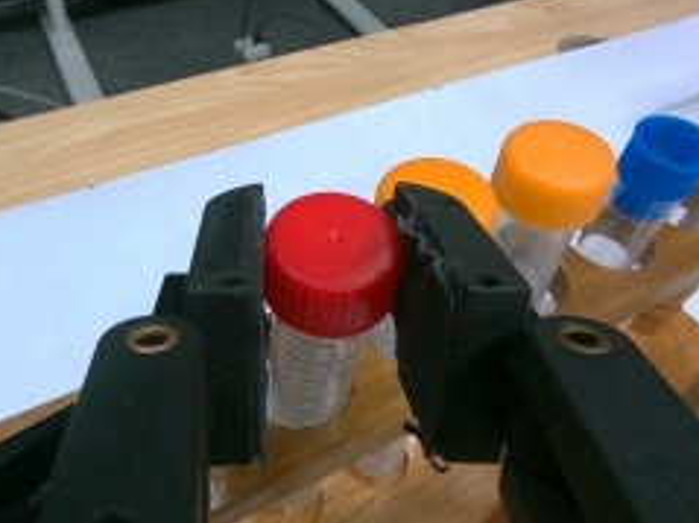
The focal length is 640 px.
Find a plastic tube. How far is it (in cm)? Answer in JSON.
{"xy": [671, 153], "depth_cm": 13.1}
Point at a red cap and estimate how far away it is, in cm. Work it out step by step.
Pixel: (331, 238)
Endpoints: (329, 334), (336, 194)
Apparent size = sqrt((336 - 329)**2 + (334 - 194)**2) = 140 px
Physical size ~ 2.1 cm
Distance from the camera = focal length * physical size / apparent size = 640 * 2.1 / 140 = 9.6 cm
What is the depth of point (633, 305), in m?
0.149
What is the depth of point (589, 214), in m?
0.120
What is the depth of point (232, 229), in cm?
8.8
